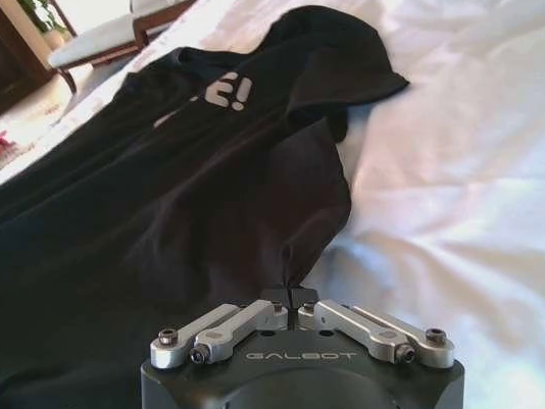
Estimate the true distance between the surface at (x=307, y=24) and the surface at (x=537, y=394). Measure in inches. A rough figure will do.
About 21 inches, straight-line.
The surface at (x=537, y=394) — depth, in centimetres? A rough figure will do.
Approximately 20 centimetres.
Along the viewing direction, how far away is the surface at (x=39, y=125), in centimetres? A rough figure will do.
Maybe 337 centimetres.
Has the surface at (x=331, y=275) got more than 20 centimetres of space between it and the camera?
Yes
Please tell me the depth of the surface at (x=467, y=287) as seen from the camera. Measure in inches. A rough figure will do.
10 inches from the camera.
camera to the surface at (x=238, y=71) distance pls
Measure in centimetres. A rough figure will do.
I'd estimate 55 centimetres.
